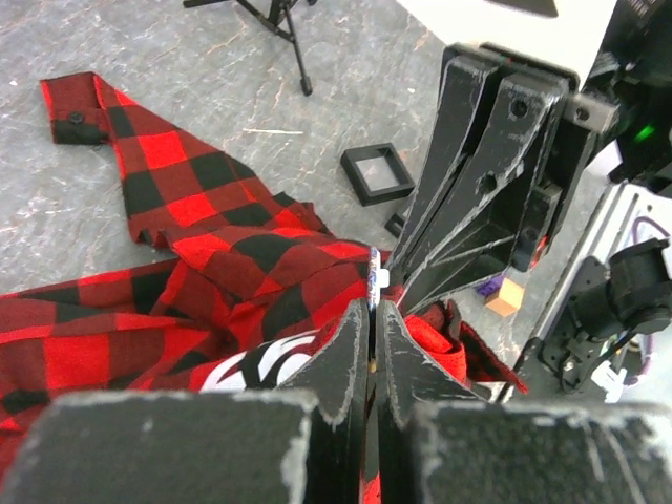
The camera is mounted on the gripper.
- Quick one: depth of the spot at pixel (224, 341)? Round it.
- About 37 centimetres.
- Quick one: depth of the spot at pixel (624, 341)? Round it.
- About 54 centimetres.
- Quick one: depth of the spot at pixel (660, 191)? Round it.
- About 26 centimetres.
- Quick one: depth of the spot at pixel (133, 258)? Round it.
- About 43 centimetres.
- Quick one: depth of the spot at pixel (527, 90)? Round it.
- About 17 centimetres.
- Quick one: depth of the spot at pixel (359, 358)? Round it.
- About 10 centimetres.
